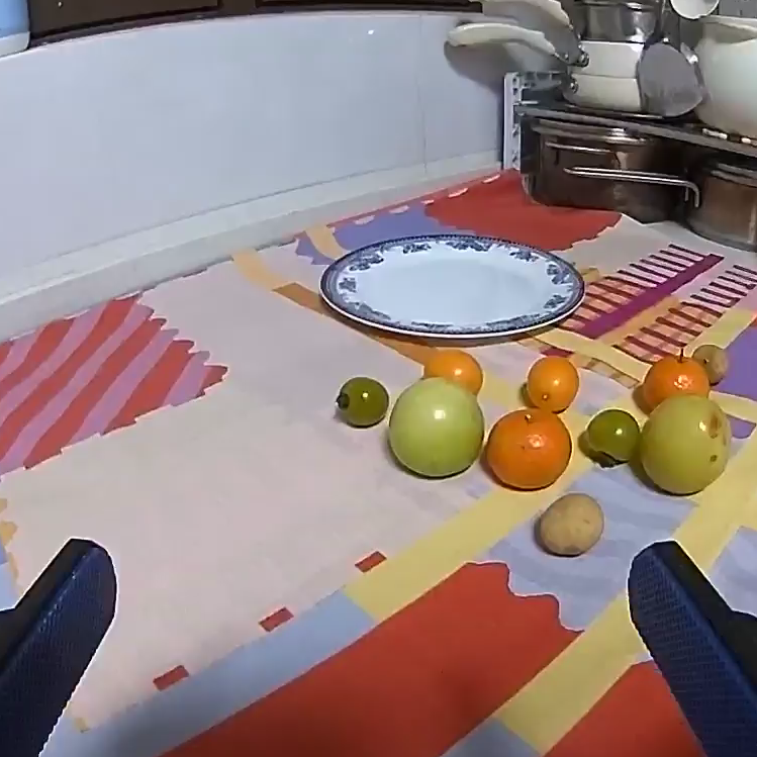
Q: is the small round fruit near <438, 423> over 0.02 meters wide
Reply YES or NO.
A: YES
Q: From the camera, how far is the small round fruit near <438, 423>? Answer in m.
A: Somewhere near 0.300 meters.
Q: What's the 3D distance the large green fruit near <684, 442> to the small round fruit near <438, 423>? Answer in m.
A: Just about 0.122 meters.
